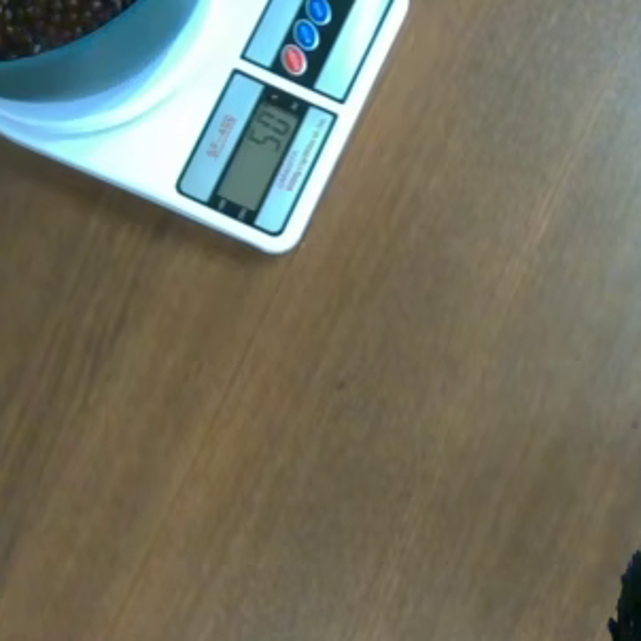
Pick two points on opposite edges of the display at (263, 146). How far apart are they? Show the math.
Physical size ~ 5.1 cm
Opposite edges: (236, 202), (282, 108)
Size in the image = sqrt((282 - 236)**2 + (202 - 108)**2) = 105 px
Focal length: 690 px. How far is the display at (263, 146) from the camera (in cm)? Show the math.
Depth = focal length * physical size / size in the image = 690 * 5.1 / 105 = 33.5 cm
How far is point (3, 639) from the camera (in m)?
0.32
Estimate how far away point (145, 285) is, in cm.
34.3
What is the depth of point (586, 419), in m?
0.32
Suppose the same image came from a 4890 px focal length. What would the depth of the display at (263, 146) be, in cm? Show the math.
Depth = focal length * physical size / size in the image = 4890 * 5.1 / 105 = 237.5 cm
